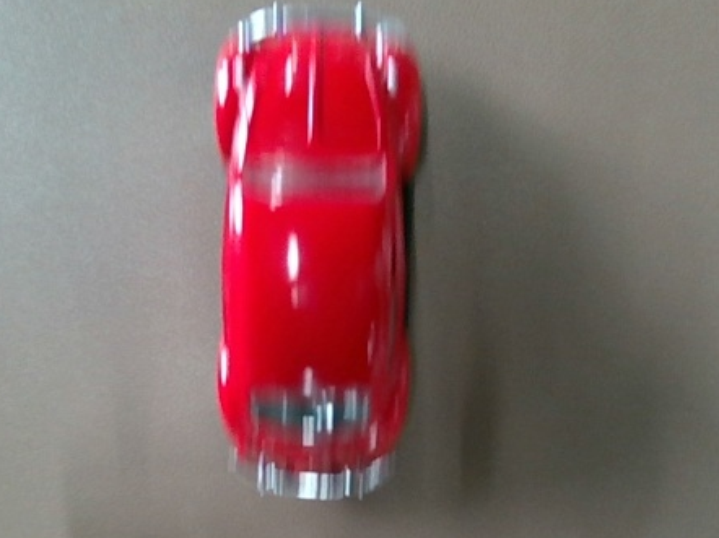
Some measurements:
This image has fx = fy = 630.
Q1. What would the red beetle toy at <319, 88> measure tip to tip?
A1. 11.7 centimetres

Q2. narrower than 8.6 centimetres, the red beetle toy at <319, 88>? (yes/no)
A2. yes

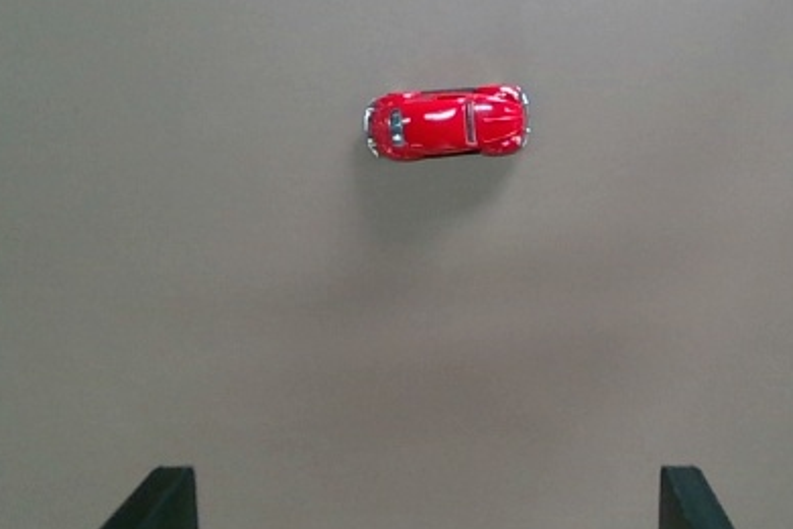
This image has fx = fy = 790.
Q3. What would the toy at <425, 125> measure tip to tip?
A3. 11.0 centimetres

Q4. narrower than 6.1 centimetres, the toy at <425, 125>? (yes/no)
A4. yes

